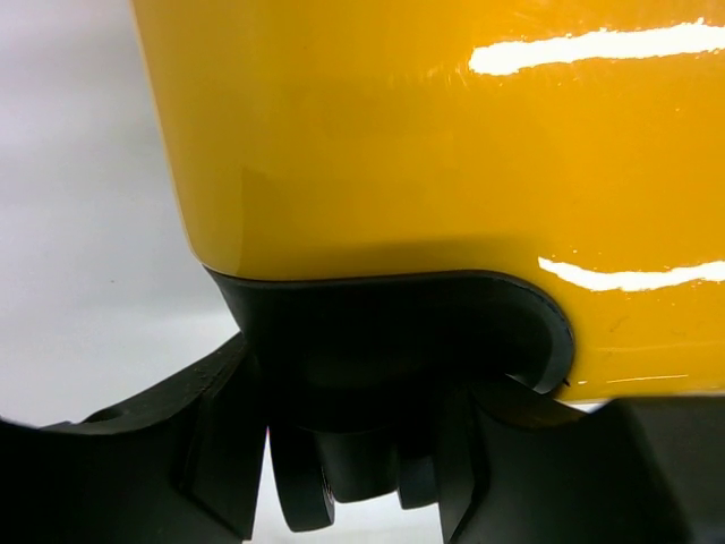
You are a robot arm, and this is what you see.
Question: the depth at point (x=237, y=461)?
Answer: around 10.6 cm

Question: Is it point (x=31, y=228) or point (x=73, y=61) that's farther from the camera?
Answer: point (x=31, y=228)

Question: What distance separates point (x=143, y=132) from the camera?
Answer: around 25.9 cm

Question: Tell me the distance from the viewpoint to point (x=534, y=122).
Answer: around 7.2 cm

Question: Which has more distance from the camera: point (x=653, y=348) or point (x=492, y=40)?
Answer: point (x=653, y=348)

